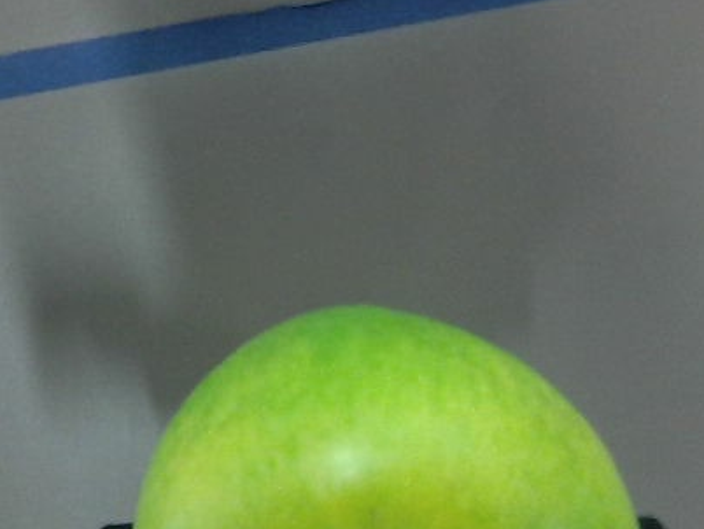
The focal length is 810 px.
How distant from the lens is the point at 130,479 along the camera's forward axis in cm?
21.2

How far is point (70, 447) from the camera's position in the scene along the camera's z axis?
0.209 meters

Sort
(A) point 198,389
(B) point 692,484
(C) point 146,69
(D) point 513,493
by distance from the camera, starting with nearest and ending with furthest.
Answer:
(D) point 513,493
(A) point 198,389
(C) point 146,69
(B) point 692,484

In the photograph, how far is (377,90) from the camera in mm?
204

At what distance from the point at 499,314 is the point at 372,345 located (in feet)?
0.283

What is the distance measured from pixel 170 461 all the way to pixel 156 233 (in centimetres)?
8.2

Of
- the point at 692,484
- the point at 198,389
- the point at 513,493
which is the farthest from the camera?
the point at 692,484

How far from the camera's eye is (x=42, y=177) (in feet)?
0.649

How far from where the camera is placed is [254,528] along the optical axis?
12.2 centimetres

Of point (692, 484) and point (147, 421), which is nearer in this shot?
point (147, 421)

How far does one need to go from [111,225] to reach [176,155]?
24 millimetres

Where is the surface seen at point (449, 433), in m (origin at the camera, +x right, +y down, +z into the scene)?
(0.015, 0.026, 0.128)

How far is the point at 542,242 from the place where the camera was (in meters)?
0.216

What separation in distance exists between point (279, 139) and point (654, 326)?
0.371 feet

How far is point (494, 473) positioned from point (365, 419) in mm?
21

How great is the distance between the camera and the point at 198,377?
0.210 meters

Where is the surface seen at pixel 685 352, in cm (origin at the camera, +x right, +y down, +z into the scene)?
(9.1, 2.4, 22.6)

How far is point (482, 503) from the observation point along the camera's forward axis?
0.404 feet

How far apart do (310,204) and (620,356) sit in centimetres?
9.4

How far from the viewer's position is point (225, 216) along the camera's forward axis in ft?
0.671

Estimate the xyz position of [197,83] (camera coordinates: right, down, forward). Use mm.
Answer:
(-39, -45, 199)

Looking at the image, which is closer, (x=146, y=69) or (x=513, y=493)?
(x=513, y=493)

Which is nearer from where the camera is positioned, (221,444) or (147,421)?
(221,444)
